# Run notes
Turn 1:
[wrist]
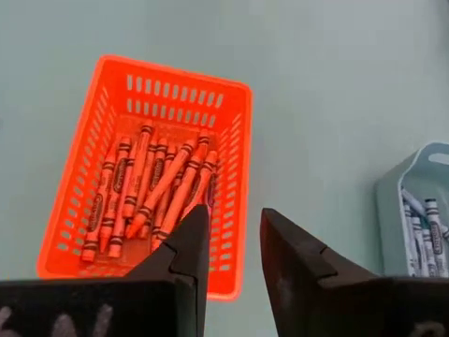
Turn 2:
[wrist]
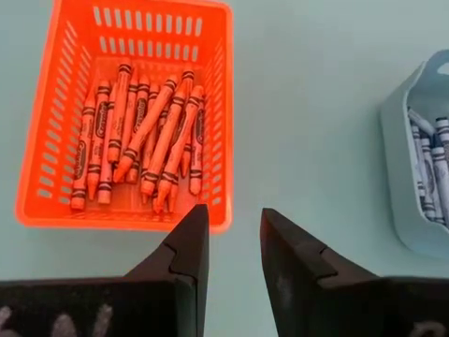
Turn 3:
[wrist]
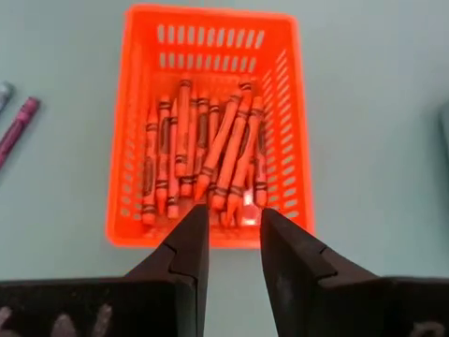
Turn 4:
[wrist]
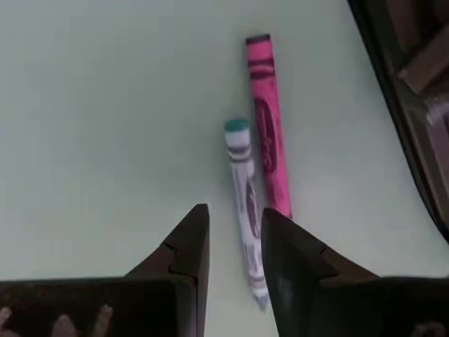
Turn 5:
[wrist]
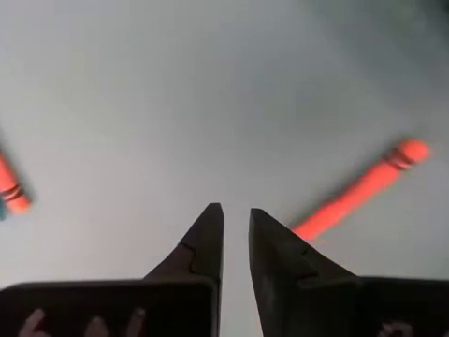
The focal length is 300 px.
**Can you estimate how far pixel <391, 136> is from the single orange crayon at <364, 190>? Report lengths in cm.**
2.7 cm

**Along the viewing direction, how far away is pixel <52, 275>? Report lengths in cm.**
21.2 cm

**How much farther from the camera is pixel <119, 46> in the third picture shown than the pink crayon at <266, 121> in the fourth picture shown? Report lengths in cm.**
12.6 cm

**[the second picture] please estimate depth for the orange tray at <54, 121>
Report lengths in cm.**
17.9 cm

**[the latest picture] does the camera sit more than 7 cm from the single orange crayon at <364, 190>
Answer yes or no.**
yes

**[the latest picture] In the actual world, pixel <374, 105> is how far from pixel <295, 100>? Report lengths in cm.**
3.1 cm

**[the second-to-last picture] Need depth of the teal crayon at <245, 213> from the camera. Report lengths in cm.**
13.2 cm

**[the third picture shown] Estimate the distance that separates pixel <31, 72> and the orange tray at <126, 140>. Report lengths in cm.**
12.0 cm

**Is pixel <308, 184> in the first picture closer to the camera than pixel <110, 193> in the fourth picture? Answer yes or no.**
no

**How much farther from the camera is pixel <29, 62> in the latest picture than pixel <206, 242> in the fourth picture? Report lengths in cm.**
5.5 cm

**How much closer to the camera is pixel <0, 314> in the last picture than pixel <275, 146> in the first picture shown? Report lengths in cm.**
25.0 cm

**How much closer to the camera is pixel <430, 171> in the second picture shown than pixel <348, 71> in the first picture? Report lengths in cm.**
8.2 cm

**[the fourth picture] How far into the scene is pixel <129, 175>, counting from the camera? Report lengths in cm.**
11.9 cm

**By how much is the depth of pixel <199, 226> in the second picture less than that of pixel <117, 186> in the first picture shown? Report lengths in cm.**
14.1 cm

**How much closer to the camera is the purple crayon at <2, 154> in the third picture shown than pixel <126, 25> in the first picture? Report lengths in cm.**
8.2 cm

